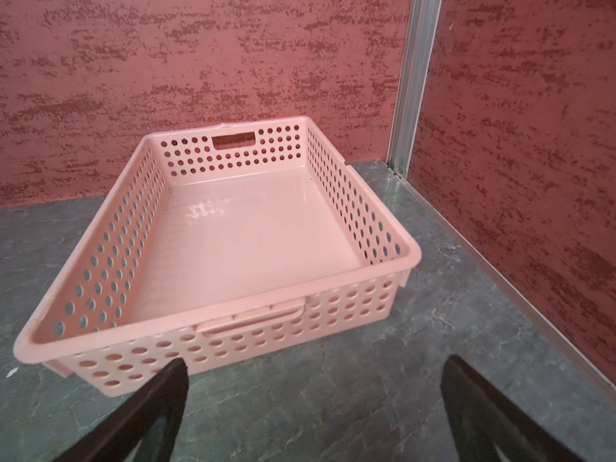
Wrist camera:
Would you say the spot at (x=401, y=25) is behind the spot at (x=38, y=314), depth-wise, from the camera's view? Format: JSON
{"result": true}
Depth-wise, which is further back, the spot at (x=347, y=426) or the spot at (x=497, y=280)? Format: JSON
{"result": "spot at (x=497, y=280)"}
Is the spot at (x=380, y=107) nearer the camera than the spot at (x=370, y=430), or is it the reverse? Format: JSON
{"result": "spot at (x=370, y=430)"}
